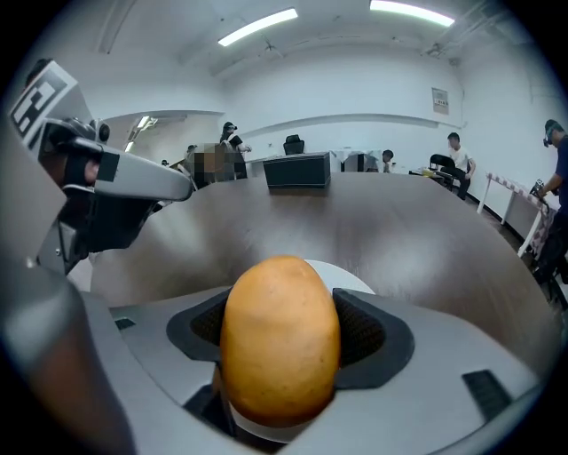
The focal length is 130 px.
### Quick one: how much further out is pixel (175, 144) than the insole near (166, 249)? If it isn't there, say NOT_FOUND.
NOT_FOUND

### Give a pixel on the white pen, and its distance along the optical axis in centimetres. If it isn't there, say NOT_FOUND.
NOT_FOUND

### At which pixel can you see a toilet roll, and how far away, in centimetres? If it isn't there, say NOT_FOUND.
NOT_FOUND

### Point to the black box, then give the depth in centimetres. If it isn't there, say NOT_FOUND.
(296, 170), 42 cm

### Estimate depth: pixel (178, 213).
Roughly 48 cm.

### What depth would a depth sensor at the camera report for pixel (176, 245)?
Roughly 26 cm from the viewpoint.

